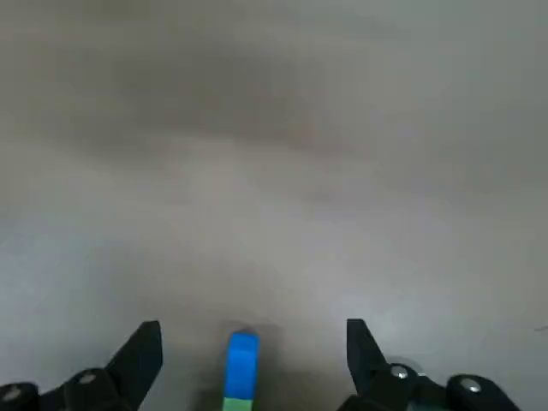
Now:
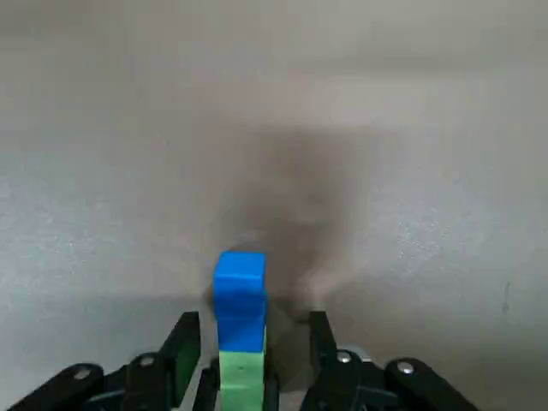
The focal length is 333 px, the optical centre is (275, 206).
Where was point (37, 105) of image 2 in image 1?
[141, 238]
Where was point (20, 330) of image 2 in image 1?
hidden
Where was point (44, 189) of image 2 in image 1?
[132, 284]
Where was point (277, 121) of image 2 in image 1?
[278, 261]
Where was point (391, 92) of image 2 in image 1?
[342, 253]
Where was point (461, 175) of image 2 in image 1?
[379, 300]
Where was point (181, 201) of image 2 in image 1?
[215, 299]
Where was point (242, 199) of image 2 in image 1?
[252, 301]
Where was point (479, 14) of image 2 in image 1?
[388, 220]
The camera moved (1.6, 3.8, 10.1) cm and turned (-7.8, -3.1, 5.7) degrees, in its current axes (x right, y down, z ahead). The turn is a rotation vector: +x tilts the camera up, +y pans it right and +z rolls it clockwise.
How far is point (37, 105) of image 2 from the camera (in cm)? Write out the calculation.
Same point in image 1: (141, 238)
Lens distortion: small
Without the rotation = (141, 238) rotated by (7.8, 3.1, -5.7) degrees = (164, 204)
Shift in x = 164 - 37 = 127 px
Pixels from centre = 164 - 275 = -111 px
Depth = (focal length × move right - pixels from centre × move ahead) / shift = (333 × 1.6 - (-111) × 10.1) / 127 = (532.8 - (-1121.1)) / 127 = 1653.9 / 127 = 13.0 cm
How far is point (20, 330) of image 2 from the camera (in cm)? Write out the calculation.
Same point in image 1: hidden, so can't triangulate
Estimated depth ≈ 16.2 cm
